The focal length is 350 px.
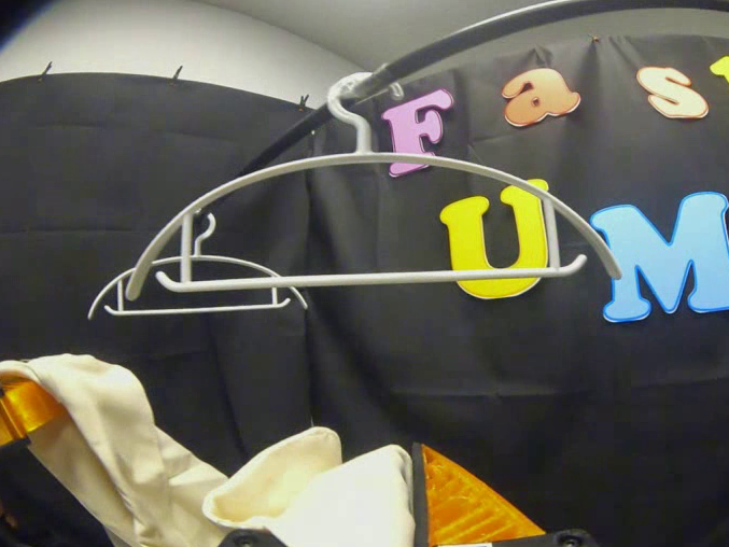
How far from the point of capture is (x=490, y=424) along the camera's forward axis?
742mm

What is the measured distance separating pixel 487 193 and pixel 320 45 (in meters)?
2.410

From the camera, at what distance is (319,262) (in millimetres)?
1181

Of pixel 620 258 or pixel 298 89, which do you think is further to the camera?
pixel 298 89

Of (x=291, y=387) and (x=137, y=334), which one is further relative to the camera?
(x=291, y=387)

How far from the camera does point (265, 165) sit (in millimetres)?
367

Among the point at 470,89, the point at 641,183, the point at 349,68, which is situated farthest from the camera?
the point at 349,68

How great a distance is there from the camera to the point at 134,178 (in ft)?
2.669

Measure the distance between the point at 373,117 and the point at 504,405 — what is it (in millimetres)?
1194

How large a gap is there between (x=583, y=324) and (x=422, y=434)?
1.779 ft

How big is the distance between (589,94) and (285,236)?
110.7cm

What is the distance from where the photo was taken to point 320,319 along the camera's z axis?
111.6 centimetres

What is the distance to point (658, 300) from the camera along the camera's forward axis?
543mm

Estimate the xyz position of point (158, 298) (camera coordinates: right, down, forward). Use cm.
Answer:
(-55.4, 6.3, 80.5)

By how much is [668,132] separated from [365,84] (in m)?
0.825

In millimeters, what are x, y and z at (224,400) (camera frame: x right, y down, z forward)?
(-420, 402, 884)

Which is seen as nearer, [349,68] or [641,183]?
[641,183]

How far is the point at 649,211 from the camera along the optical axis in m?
0.576

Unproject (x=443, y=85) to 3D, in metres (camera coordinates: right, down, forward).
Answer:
(0.247, -0.760, 1.029)

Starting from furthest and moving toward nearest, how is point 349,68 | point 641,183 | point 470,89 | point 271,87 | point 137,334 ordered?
point 349,68 → point 271,87 → point 470,89 → point 137,334 → point 641,183

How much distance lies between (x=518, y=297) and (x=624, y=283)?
10.26 inches

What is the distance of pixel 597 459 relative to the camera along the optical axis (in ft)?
1.805

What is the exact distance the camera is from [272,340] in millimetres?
1049
